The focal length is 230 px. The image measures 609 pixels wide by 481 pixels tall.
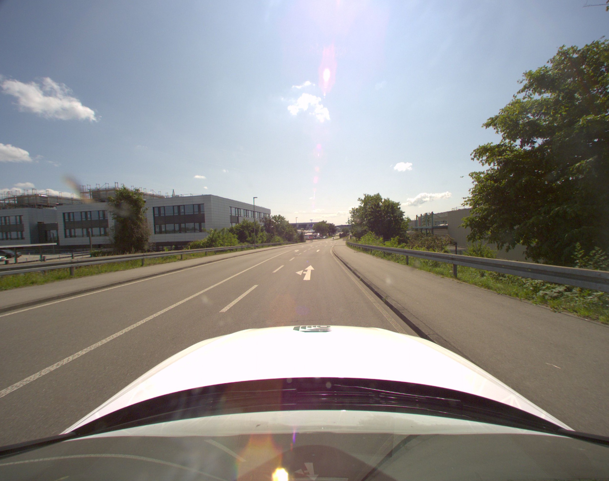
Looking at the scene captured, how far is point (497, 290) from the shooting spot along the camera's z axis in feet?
17.2

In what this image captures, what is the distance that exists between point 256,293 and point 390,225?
27490mm

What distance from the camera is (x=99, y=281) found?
8.29 m

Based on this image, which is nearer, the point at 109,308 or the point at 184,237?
the point at 109,308

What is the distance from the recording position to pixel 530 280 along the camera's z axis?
5.18 m

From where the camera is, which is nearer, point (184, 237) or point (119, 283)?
point (119, 283)

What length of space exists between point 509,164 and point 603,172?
2.08 m

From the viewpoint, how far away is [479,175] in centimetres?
861

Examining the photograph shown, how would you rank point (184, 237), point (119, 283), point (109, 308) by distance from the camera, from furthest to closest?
1. point (184, 237)
2. point (119, 283)
3. point (109, 308)

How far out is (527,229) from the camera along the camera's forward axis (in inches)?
262

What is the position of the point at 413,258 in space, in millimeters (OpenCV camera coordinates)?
(5492, 999, 11963)

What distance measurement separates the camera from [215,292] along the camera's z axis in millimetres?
6567

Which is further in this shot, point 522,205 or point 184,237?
point 184,237

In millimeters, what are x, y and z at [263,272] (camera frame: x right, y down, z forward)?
(-2072, 1534, 10556)

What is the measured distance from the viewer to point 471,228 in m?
9.32

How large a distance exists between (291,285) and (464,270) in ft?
19.0

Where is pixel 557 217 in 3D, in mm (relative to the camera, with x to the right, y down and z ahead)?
(6372, -554, 5847)

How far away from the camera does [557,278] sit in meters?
4.12

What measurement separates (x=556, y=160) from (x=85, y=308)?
13.0 meters

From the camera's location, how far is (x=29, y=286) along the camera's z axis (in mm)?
7559

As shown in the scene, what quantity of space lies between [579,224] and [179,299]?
407 inches

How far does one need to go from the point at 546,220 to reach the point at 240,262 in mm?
14237

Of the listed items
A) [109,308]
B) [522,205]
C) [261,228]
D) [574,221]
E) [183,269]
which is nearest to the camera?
[109,308]
